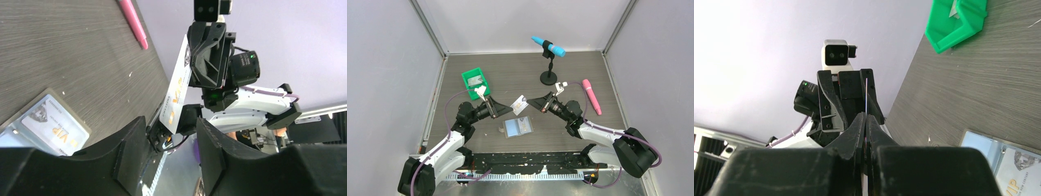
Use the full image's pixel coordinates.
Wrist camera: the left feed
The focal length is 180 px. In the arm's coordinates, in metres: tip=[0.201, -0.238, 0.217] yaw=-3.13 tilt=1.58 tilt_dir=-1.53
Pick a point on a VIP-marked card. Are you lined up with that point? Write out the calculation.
VIP-marked card: at (53, 131)
Going straight down, the gripper lands at: (21, 162)
Error right in the picture ≈ 0.013 m
Error up in the picture ≈ 0.048 m
Picture right, in the arm's axes = (cos(yaw), sin(yaw)) = (cos(-3.13), sin(-3.13)) = (-1.000, -0.012)
Picture up, in the arm's axes = (-sin(yaw), cos(yaw)) = (0.012, -1.000)
Move = error right × picture right + error up × picture up = 0.013 × (-1.000, -0.012) + 0.048 × (0.012, -1.000) = (-0.012, -0.048) m
Goal = tip + move = (0.201, -0.238) + (-0.012, -0.048) = (0.189, -0.286) m
Distance to move = √((-0.012)² + (-0.048)²) = 0.049 m
Lined up (within 0.02 m)? 0.049 ≥ 0.02, so no
